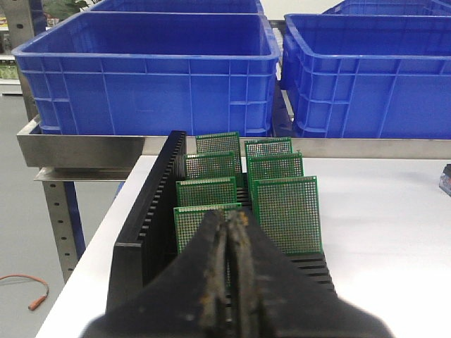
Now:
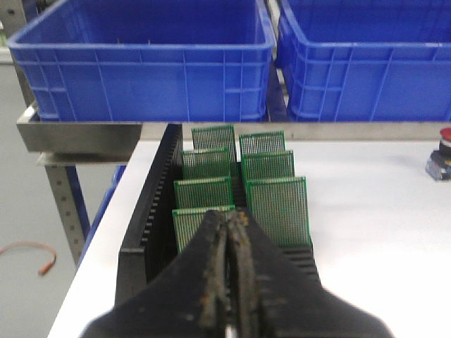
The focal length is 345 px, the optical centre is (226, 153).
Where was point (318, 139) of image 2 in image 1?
[325, 155]
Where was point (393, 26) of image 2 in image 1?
[397, 50]
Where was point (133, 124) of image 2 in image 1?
[136, 137]
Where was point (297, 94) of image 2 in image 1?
[302, 108]
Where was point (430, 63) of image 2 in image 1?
[438, 76]
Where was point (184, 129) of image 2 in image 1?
[188, 140]
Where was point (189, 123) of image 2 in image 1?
[193, 136]
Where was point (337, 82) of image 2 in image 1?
[344, 96]
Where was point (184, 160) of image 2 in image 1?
[187, 163]
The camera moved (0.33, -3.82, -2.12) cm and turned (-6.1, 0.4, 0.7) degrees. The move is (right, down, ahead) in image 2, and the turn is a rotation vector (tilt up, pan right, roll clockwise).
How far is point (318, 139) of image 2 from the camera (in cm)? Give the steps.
Match in image 1: (325, 155)
Lens distortion: small
With the camera's turn undone = (325, 155) rotated by (6.1, -0.4, -0.7) degrees = (323, 117)
Parallax in y = 117 - 139 = -22 px
Pixels from centre = 117 - 153 = -36 px
Depth = (focal length * move down - pixels from centre * move ahead) / parallax = (345 * (-3.82) - (-36) * (-2.12)) / (-22) = (-1317.9 - 76.32) / (-22) = -1394.22 / (-22) = 63.4 cm
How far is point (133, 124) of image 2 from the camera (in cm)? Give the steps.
Match in image 1: (136, 137)
Lens distortion: small
With the camera's turn undone = (136, 137) rotated by (6.1, -0.4, -0.7) degrees = (132, 101)
Parallax in y = 101 - 124 = -23 px
Pixels from centre = 101 - 153 = -52 px
Depth = (focal length * move down - pixels from centre * move ahead) / parallax = (345 * (-3.82) - (-52) * (-2.12)) / (-23) = (-1317.9 - 110.24) / (-23) = -1428.14 / (-23) = 62.1 cm
